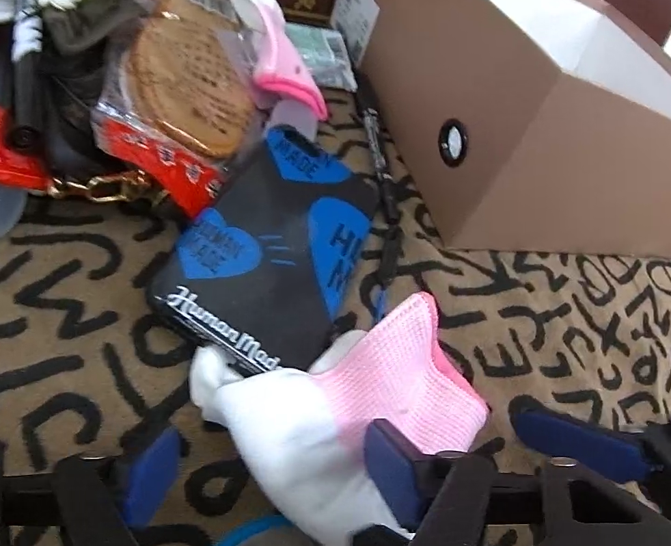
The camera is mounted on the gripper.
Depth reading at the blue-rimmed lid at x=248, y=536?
It's about 5.7 inches away.

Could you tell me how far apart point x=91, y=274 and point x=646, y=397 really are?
It's about 11.7 inches.

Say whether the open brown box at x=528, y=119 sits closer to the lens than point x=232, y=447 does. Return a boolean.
false

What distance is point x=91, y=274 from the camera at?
Depth: 7.4 inches.

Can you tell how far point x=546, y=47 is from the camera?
Approximately 19.1 inches.

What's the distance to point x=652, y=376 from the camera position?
10.5 inches, roughly.

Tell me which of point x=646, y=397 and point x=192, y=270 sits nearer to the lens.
Point x=192, y=270.

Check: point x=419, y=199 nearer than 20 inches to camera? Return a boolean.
true

